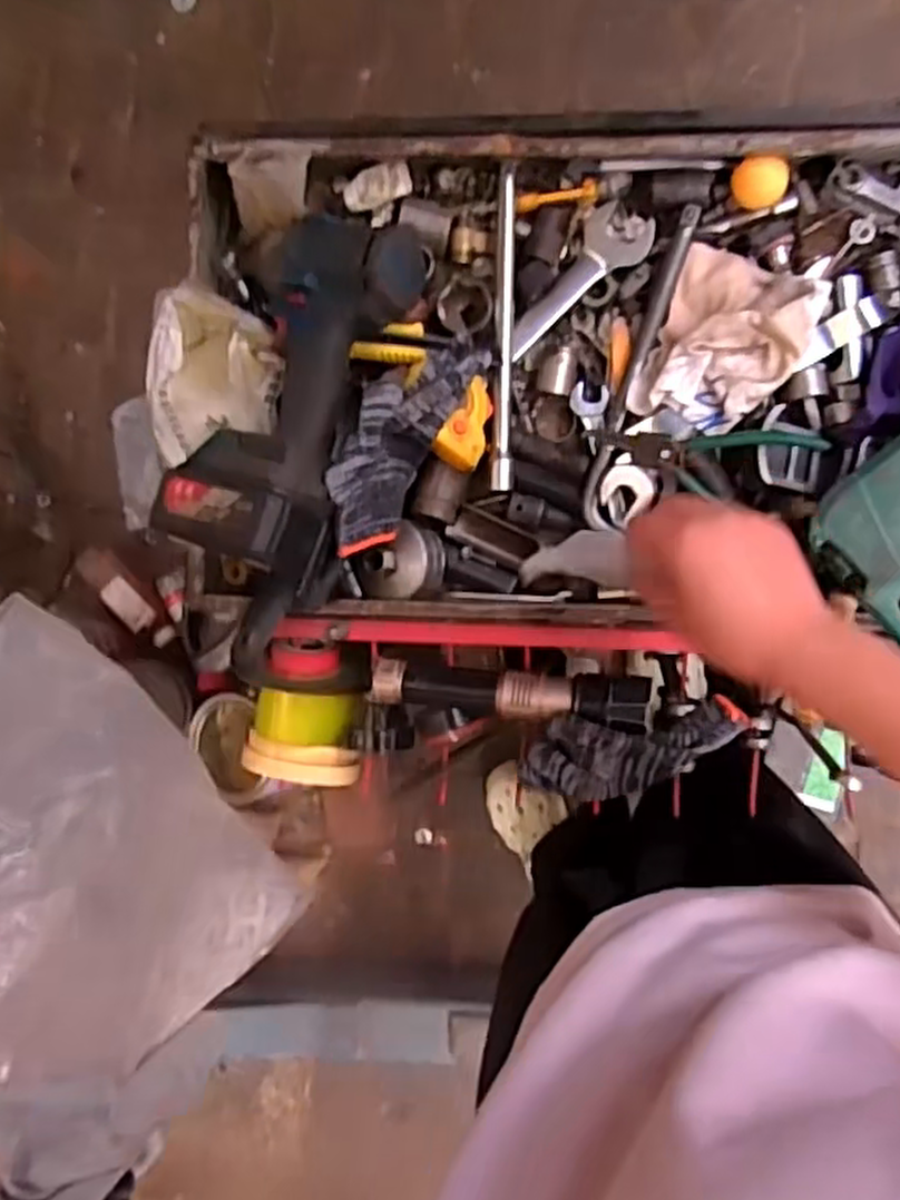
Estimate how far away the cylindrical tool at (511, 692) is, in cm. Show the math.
Opposite edges: (371, 682), (651, 705)
True size across the view ≈ 21.2 cm
Apparent size = sqrt((651 - 371)^2 + (705 - 682)^2) = 281 px
Focal length ≈ 870 px
Distance = focal length * true size / apparent size = 870 * 21.2 / 281 = 65.6 cm
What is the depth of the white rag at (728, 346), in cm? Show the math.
Opposite edges: (755, 263), (690, 421)
True size across the view ≈ 12.3 cm
Apparent size = sqrt((755 - 690)^2 + (421 - 263)^2) = 171 px
Distance = focal length * true size / apparent size = 870 * 12.3 / 171 = 62.6 cm
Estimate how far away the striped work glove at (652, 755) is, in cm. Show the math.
Opposite edges: (521, 755), (744, 731)
True size across the view ≈ 16.8 cm
Apparent size = sqrt((744 - 521)^2 + (755 - 731)^2) = 224 px
Distance = focal length * true size / apparent size = 870 * 16.8 / 224 = 65.2 cm
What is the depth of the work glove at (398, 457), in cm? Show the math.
Opposite edges: (457, 341), (338, 555)
True size across the view ≈ 17.3 cm
Apparent size = sqrt((457 - 338)^2 + (555 - 341)^2) = 245 px
Distance = focal length * true size / apparent size = 870 * 17.3 / 245 = 61.4 cm
